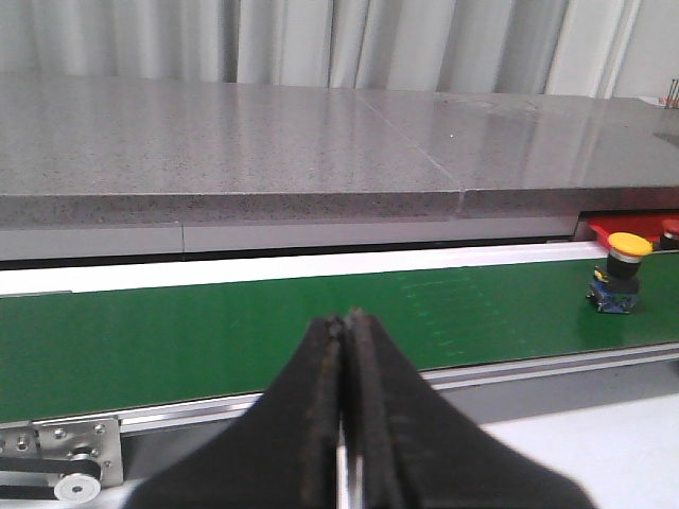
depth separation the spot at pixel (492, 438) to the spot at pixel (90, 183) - 0.554 m
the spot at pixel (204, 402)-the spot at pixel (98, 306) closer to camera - The spot at pixel (204, 402)
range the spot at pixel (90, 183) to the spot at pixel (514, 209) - 0.563 m
